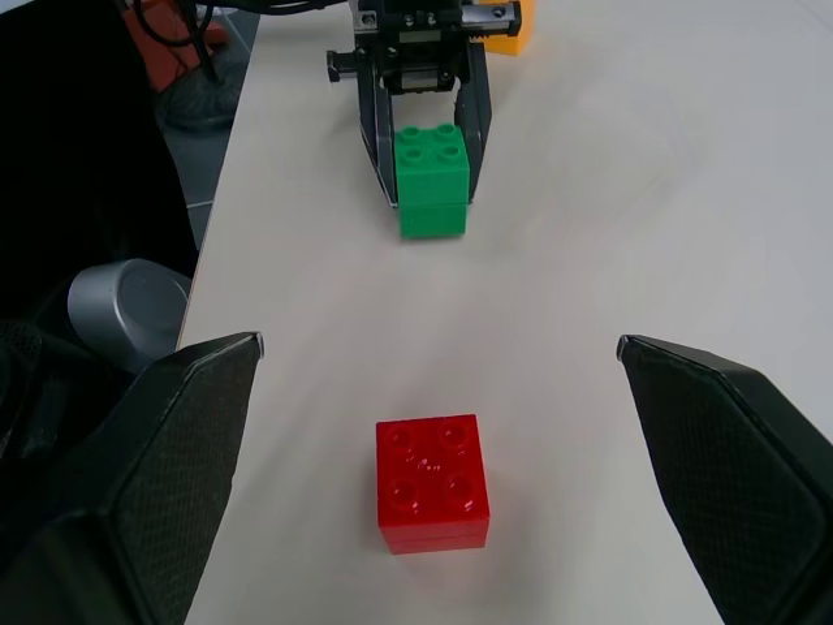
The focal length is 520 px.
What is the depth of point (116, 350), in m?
0.383
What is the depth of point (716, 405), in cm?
7.1
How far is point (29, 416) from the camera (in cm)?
28.9
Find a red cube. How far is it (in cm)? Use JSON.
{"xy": [432, 501], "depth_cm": 13.6}
